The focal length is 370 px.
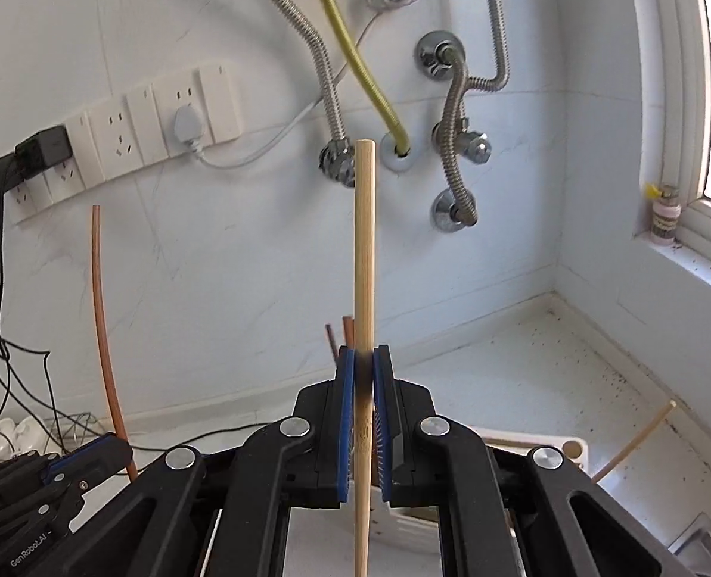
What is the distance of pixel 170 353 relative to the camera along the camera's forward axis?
0.485 meters

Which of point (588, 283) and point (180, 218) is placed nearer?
point (180, 218)

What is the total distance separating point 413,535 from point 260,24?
0.546m

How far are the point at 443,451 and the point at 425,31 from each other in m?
0.441

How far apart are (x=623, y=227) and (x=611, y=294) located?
11.5 cm

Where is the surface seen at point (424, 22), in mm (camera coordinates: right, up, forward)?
(81, 312, 343)

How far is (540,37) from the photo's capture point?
0.377 metres

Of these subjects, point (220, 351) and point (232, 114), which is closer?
point (232, 114)

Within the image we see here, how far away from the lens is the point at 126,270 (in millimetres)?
406

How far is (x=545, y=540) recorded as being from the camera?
5.1cm

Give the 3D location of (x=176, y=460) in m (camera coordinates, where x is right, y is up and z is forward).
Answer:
(-0.039, -0.038, 0.066)

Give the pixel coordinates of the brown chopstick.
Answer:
(101, 309)

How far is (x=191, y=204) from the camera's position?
39.0 cm

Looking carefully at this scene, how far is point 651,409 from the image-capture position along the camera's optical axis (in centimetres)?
39.3

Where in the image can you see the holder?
(577, 455)

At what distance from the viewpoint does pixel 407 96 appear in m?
0.389

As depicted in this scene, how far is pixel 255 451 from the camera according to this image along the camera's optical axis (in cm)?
7.1

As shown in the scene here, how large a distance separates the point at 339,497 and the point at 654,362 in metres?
0.561

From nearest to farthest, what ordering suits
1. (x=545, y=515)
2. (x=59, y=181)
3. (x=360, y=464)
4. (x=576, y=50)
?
(x=545, y=515) < (x=360, y=464) < (x=59, y=181) < (x=576, y=50)

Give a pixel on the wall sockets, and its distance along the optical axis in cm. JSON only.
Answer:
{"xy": [154, 130], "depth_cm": 32.8}
